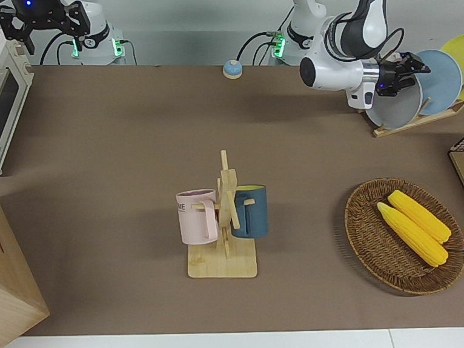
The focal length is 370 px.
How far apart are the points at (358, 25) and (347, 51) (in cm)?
6.2
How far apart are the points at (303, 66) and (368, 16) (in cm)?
18.0
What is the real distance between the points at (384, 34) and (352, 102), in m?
0.216
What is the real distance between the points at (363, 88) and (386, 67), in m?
0.083
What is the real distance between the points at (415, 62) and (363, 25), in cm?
25.7
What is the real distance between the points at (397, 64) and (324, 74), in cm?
22.5
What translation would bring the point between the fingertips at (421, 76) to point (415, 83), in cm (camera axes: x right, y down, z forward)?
-0.9, 2.0, 1.3
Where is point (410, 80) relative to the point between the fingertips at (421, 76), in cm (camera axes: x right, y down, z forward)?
-1.9, 1.1, 1.5
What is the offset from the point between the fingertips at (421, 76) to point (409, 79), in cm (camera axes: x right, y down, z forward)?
-2.4, 0.8, 1.6
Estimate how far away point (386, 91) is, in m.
1.008
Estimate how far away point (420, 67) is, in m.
0.955
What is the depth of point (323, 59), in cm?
86.8
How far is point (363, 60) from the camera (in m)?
0.898
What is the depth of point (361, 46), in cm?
78.2
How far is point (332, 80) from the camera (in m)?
0.873
